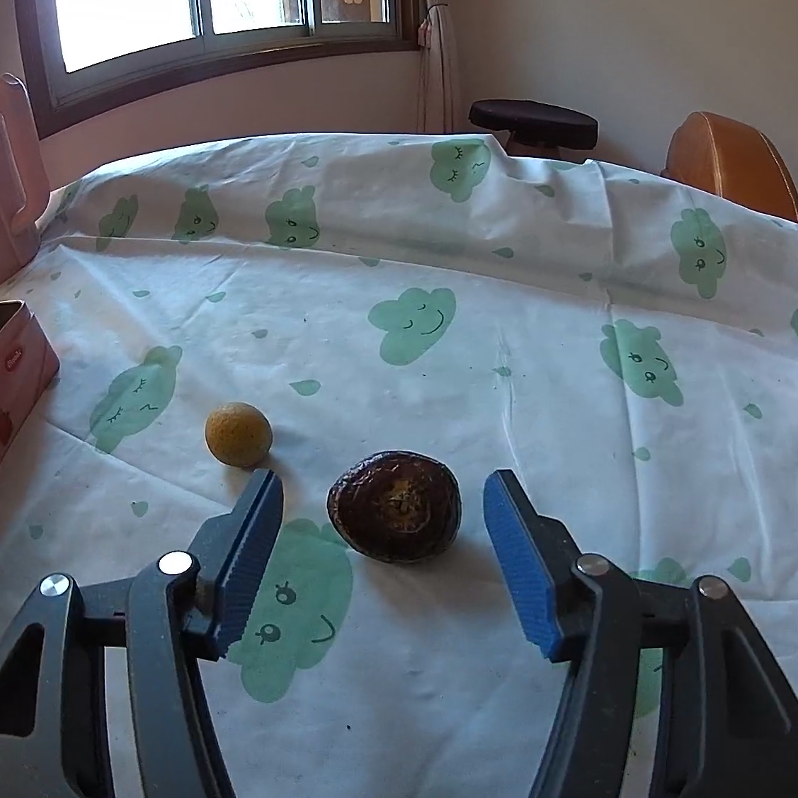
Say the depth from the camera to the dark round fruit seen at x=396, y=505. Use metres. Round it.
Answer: 0.13 metres
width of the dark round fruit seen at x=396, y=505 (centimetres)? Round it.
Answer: 4 centimetres
